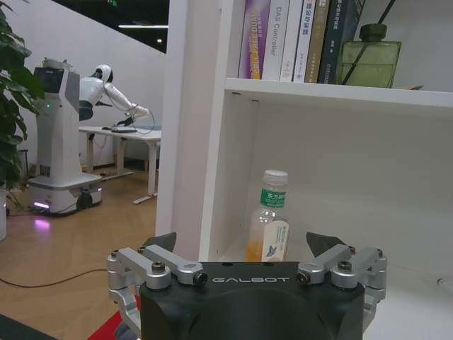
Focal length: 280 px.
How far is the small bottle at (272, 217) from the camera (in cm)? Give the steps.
True size: about 5.5 cm
Opposite edges: (252, 214), (285, 219)
Size in pixels = sqrt((285 - 252)^2 + (219 - 214)^2) = 33 px
Depth = focal length * true size / size in pixels = 280 * 5.5 / 33 = 46.7 cm
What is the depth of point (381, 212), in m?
0.608
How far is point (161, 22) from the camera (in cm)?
570.2
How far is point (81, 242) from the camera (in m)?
2.062
